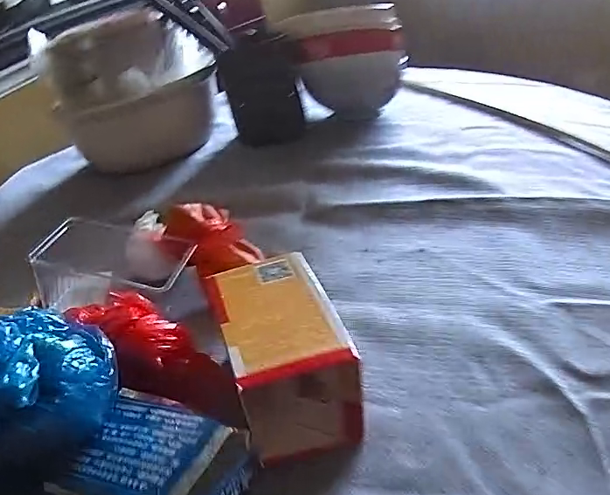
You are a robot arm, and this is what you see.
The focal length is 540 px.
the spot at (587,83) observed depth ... 125 cm
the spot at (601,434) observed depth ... 20 cm
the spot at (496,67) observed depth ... 137 cm
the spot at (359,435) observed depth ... 21 cm
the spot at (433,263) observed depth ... 32 cm
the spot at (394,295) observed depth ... 30 cm
